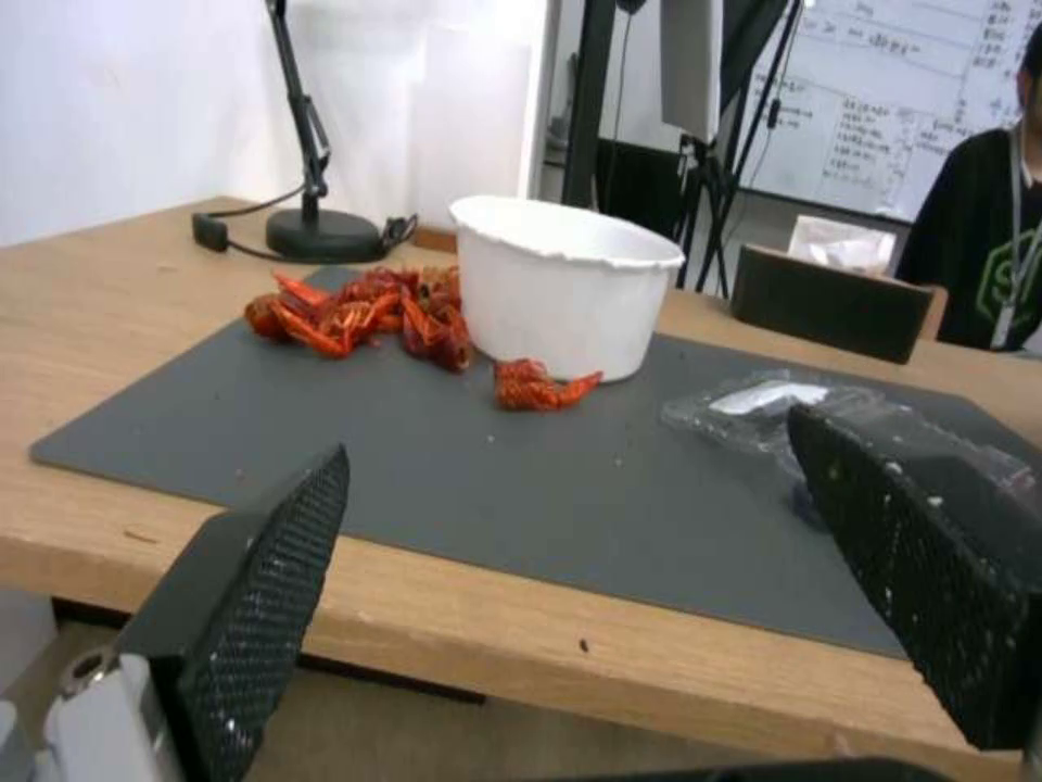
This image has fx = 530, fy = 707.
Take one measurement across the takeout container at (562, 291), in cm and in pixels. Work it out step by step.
True size ≈ 18.0 cm
Edges: (459, 262), (655, 317)
Apparent size = √((655 - 459)² + (317 - 262)²) = 204 px
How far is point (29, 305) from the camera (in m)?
0.437
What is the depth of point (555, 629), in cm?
24.7
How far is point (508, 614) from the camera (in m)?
0.251
